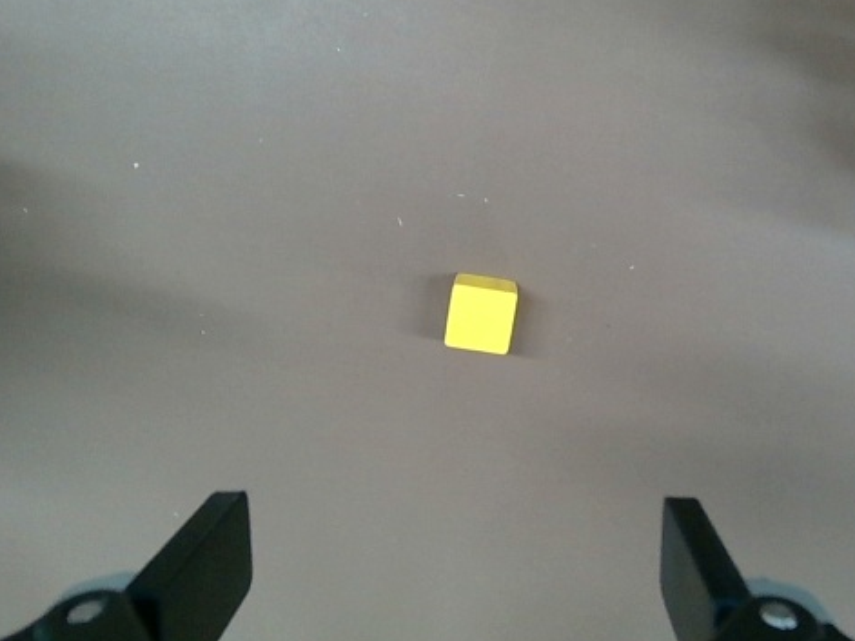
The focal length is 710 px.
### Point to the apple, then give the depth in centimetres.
I can't see the apple here.

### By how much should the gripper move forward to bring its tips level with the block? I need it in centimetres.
Around 37.0 centimeters to go.

